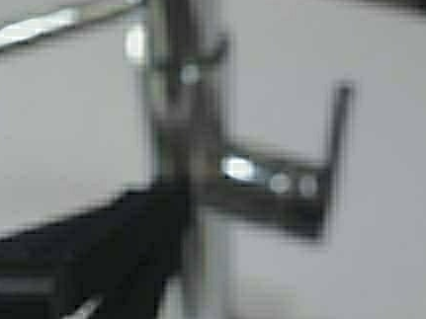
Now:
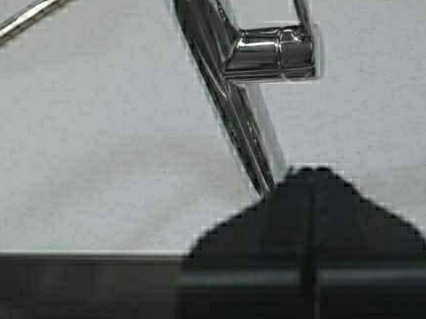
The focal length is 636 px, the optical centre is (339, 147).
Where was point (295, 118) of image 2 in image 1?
hidden
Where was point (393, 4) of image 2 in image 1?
[410, 99]
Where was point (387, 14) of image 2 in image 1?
[400, 109]
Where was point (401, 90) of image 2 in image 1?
[394, 216]
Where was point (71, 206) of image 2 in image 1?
out of view
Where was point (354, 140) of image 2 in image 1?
[322, 267]
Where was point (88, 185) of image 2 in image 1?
out of view
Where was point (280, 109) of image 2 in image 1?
hidden
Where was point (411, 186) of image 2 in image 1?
out of view
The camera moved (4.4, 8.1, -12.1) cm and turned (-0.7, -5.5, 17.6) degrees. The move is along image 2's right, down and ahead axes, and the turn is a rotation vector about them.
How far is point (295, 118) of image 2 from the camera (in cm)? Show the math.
Same point in image 1: hidden, so can't triangulate
Depth by eye ≈ 62.0 cm
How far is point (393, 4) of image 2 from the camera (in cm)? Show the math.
Same point in image 1: (410, 99)
Lens distortion: small
Without the rotation = (410, 99) rotated by (0.7, 5.5, -17.6) degrees = (452, 62)
Parallax in x = 452 - 393 = 59 px
Pixels from centre = 452 - 339 = 113 px
Depth = (focal length × move right - pixels from centre × move ahead) / parallax = (636 × 4.4 - 113 × (-12.1)) / 59 = (2798.4 - (-1367.3)) / 59 = 4165.7 / 59 = 70.6 cm
